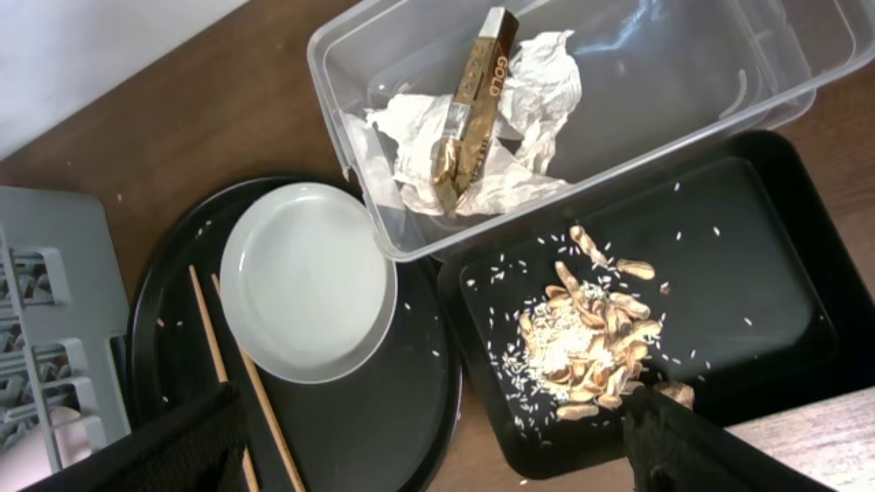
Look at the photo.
Would the gripper have to move left or right to meet the brown-gold wrapper at [470, 82]? -> right
In the image, to point at the brown-gold wrapper at [470, 82], up or down for the end effector? -> up
Straight-line distance, gripper fingertips to the crumpled white paper napkins at [404, 137]? (in cm) Leave out the unit. -> 31.9
How far forward of the tool tip is the brown-gold wrapper at [470, 82], along the tool axis? (in cm) Leave out the unit. -> 31.5
